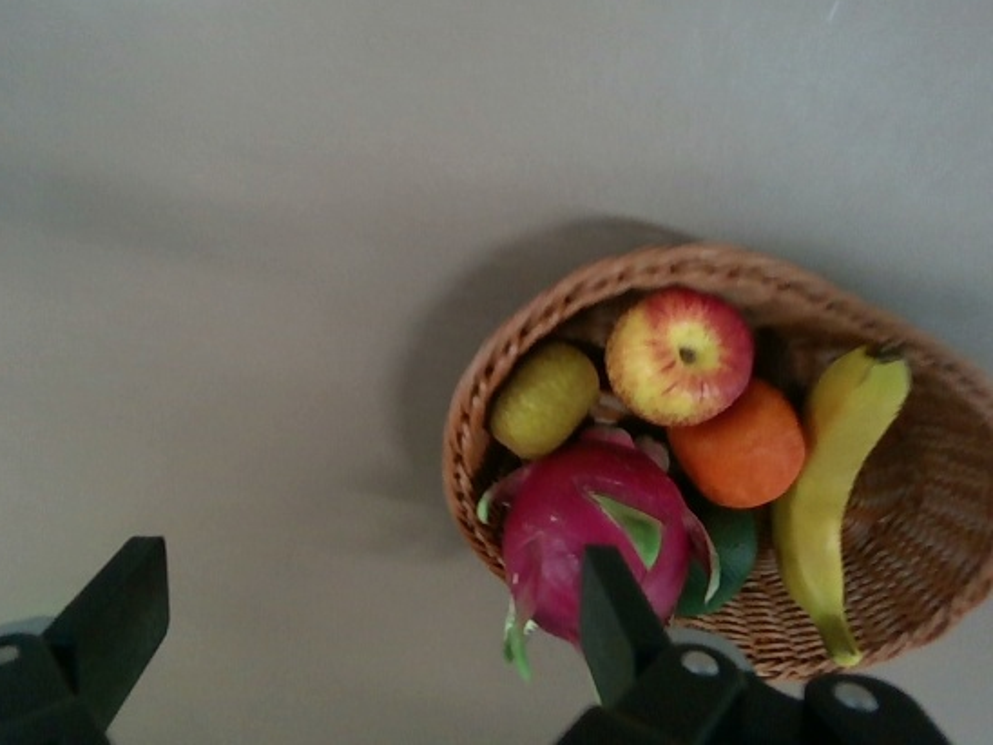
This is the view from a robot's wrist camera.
Operator: Suppose the image is cut in two down the middle and only the left piece is saved. Is the apple in the saved piece?
Robot: No.
Operator: Which half of a non-mirrored copy of this photo contains the apple, right or left?
Robot: Right.
